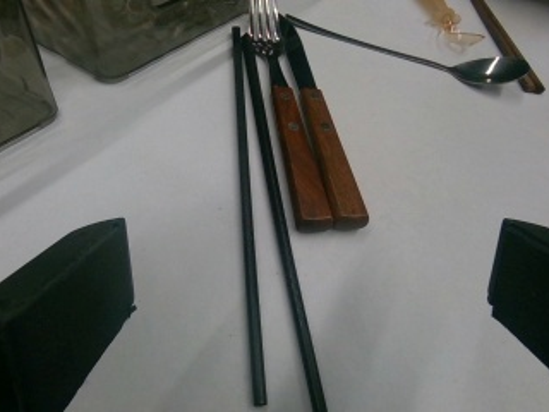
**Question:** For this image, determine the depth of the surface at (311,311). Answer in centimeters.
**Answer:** Estimated at 15 cm.

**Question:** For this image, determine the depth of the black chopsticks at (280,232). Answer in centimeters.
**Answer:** Estimated at 16 cm.

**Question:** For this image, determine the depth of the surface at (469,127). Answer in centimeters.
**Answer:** Estimated at 24 cm.

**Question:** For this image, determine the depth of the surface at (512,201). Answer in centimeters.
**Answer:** Estimated at 21 cm.

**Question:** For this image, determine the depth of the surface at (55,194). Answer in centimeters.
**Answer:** Estimated at 16 cm.

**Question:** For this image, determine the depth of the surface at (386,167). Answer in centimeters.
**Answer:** Estimated at 21 cm.

